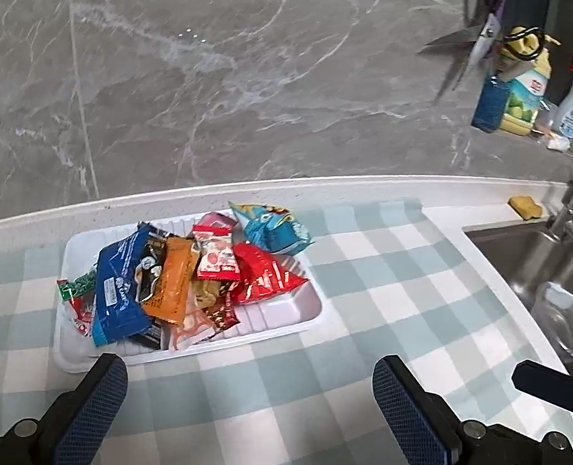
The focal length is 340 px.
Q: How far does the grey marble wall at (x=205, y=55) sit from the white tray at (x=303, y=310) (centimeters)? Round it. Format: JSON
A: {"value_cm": 35}
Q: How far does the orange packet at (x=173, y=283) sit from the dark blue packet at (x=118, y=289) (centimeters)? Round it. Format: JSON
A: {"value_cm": 6}
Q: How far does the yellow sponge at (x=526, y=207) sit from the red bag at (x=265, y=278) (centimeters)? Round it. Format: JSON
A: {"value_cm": 91}
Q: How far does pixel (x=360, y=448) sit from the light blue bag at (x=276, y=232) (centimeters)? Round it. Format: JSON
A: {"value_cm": 27}
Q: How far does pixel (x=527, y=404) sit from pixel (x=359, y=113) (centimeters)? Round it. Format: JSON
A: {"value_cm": 50}
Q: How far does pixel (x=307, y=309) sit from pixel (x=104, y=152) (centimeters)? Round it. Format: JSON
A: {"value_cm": 33}
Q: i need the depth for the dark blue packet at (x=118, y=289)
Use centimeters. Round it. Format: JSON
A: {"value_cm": 30}
